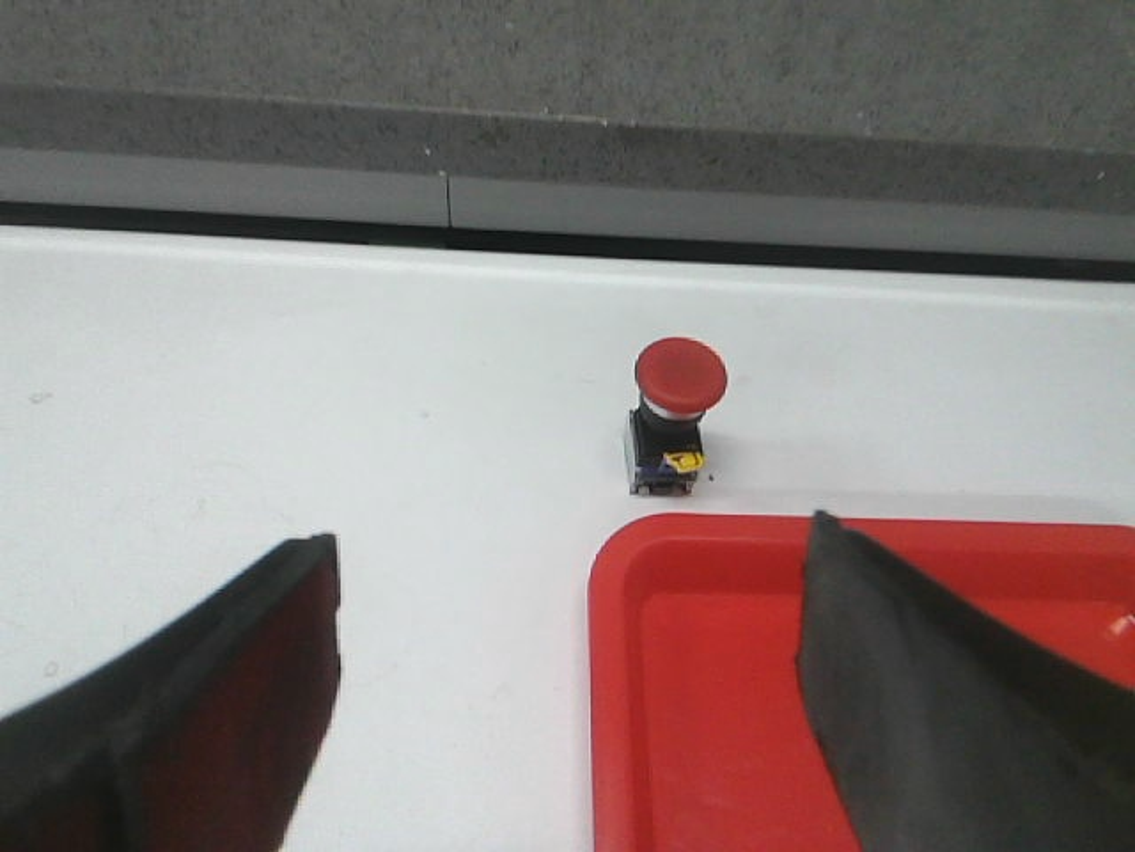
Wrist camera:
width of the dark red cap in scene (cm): 3.7
